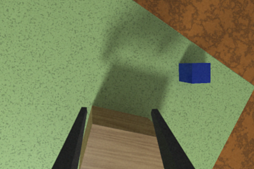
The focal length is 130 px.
**In this image, is the cube @ 195,72 less than 56 mm from the tips of the fingers? Yes or no?**
No

